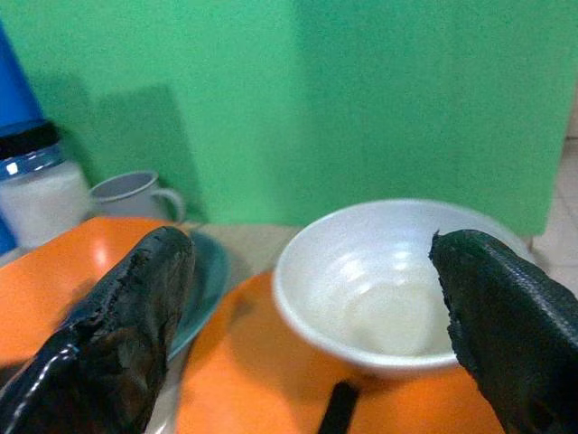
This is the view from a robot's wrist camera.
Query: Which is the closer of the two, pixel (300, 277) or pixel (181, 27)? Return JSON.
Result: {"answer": "pixel (300, 277)"}
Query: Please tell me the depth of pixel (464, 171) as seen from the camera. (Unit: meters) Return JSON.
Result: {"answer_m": 0.336}
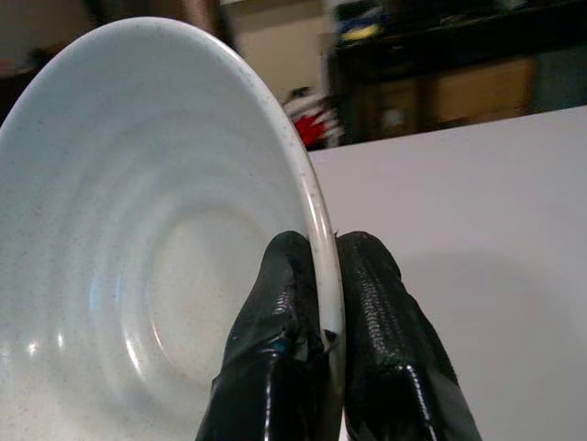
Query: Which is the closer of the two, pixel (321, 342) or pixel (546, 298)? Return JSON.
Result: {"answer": "pixel (321, 342)"}
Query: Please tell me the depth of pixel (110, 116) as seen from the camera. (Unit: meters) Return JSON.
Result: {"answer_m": 0.131}
